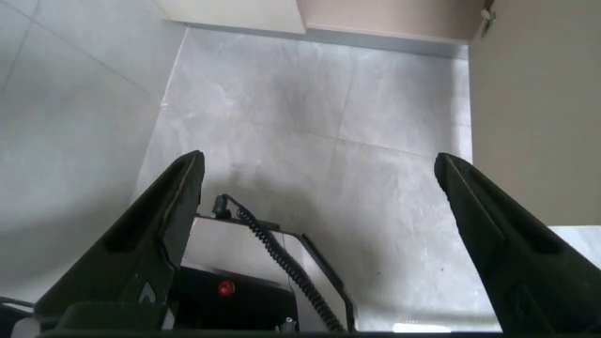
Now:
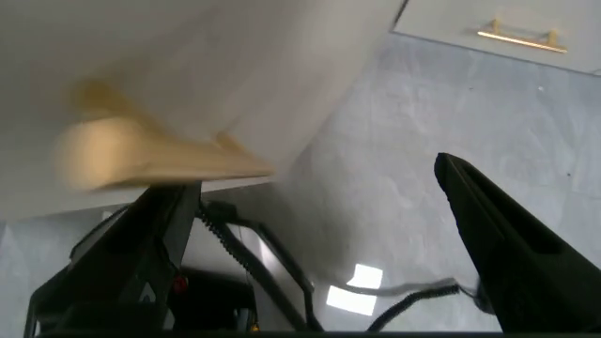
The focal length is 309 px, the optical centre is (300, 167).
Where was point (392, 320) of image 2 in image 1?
out of view
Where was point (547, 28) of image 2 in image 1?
out of view
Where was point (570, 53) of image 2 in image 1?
out of view
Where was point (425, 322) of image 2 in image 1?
out of view
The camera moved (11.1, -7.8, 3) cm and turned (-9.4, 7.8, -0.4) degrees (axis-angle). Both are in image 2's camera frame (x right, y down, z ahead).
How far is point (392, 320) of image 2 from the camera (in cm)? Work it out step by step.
Match in image 1: out of view, so can't triangulate
Estimated depth ≈ 71.8 cm
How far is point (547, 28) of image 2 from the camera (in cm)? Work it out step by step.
Match in image 1: out of view, so can't triangulate
Estimated depth ≈ 53.7 cm
